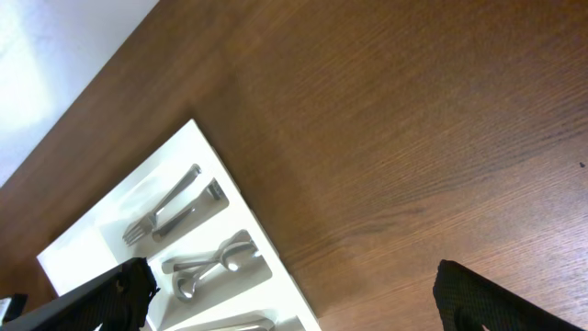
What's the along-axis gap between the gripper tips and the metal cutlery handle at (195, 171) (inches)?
12.3 in

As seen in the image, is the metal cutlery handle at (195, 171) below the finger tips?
no

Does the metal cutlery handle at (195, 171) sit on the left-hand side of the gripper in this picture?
yes

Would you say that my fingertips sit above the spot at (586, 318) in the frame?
yes

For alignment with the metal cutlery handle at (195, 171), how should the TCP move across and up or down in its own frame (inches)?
left by 5.5 in / down by 4.5 in

